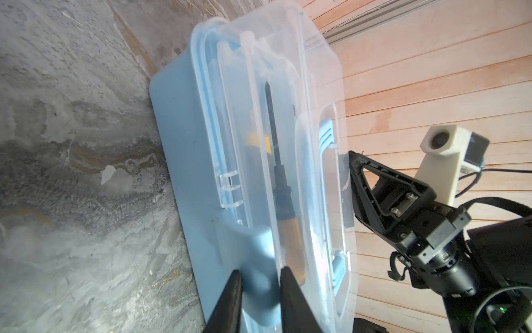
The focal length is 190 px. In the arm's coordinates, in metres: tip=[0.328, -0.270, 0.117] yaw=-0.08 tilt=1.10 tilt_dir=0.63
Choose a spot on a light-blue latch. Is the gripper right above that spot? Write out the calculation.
Light-blue latch: pixel (259, 259)
Spot straight below the gripper: (259, 280)
Error right in the image: about -0.007 m
Error up in the image: about 0.011 m
Image right, in the arm's axes = (cos(yaw), sin(yaw)) = (cos(-0.08), sin(-0.08)) = (0.997, -0.080)
Image up, in the arm's axes = (-sin(yaw), cos(yaw)) = (0.080, 0.997)
Move = error right * image right + error up * image up = -0.007 * (0.997, -0.080) + 0.011 * (0.080, 0.997) = (-0.006, 0.012) m
New position = tip + move = (0.328, -0.270) + (-0.006, 0.012) = (0.322, -0.258) m
Distance to move = sqrt((-0.006)^2 + 0.012^2) = 0.013 m
Lined up (within 0.02 m)? 0.013 < 0.02, so yes
